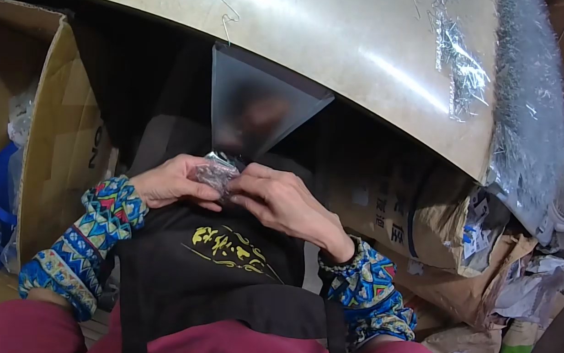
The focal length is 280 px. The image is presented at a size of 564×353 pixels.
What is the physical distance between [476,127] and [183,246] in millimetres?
510

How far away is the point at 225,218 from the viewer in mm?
421

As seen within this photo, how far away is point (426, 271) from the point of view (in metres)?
0.853

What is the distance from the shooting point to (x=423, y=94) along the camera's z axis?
1.135ft

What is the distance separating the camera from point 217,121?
351 mm

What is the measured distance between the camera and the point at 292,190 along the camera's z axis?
1.088 feet

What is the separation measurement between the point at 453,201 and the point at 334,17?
0.523m

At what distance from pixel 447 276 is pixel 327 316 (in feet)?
2.393

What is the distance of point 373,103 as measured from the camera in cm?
32.4

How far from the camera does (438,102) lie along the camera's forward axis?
359 mm

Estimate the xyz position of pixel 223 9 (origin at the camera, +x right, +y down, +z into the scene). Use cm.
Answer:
(-5.5, -16.9, 24.6)

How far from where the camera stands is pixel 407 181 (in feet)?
2.307

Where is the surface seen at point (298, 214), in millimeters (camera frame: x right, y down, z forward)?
(20, 45, 327)

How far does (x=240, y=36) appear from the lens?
0.259 meters

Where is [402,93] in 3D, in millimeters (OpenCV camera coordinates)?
(163, -102, 335)

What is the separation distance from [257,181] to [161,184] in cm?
13.1
